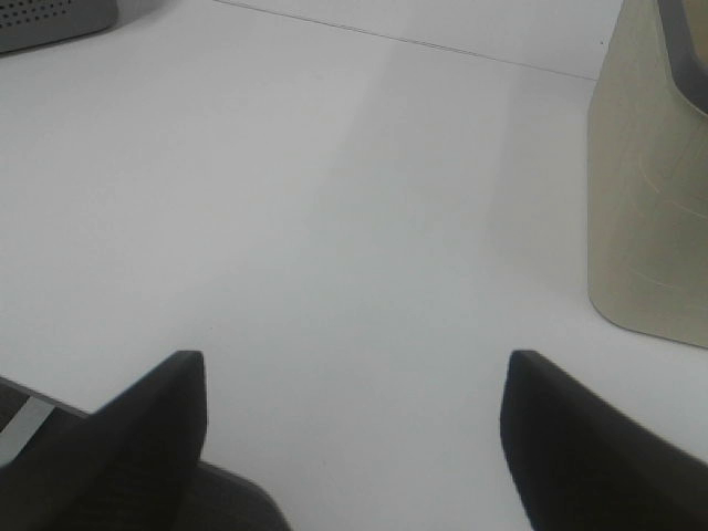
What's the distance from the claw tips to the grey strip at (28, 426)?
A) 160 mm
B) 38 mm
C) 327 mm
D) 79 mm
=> C) 327 mm
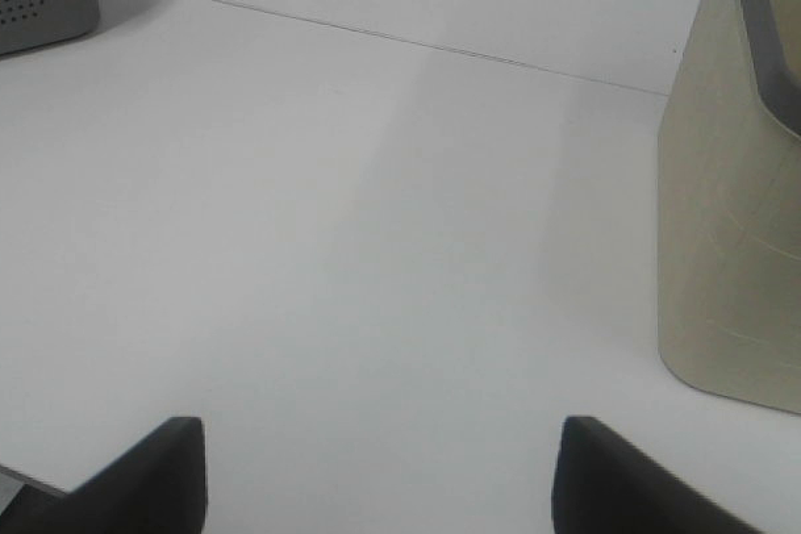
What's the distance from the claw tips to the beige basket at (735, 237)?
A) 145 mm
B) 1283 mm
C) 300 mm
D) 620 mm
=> C) 300 mm
